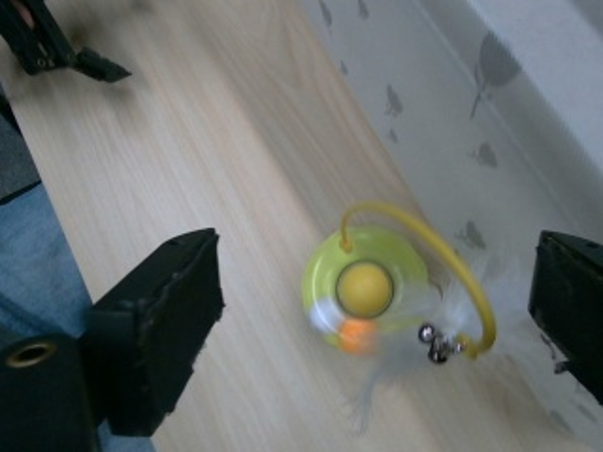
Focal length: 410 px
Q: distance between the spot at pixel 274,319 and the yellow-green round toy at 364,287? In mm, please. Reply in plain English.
The real-world distance between the spot at pixel 274,319 and the yellow-green round toy at 364,287 is approximately 94 mm.
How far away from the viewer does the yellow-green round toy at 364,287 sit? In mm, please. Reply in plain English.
The camera sees the yellow-green round toy at 364,287 at a depth of 257 mm.
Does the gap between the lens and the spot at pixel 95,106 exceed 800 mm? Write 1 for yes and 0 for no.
0
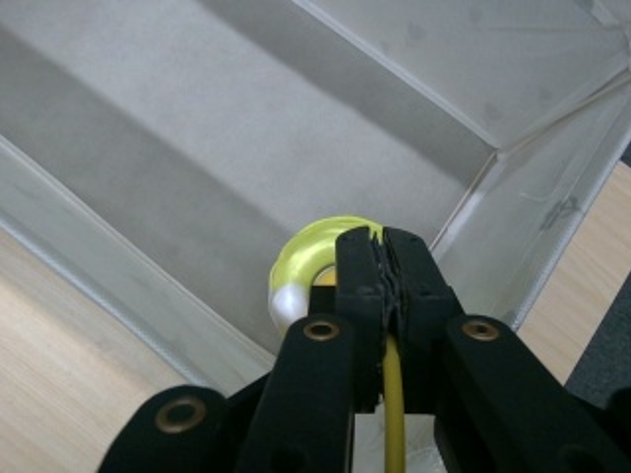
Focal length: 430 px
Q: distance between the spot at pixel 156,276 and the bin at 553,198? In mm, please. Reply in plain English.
The real-world distance between the spot at pixel 156,276 and the bin at 553,198 is approximately 293 mm.
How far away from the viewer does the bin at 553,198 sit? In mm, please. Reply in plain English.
The camera sees the bin at 553,198 at a depth of 216 mm.
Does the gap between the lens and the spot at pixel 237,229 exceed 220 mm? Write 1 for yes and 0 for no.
1
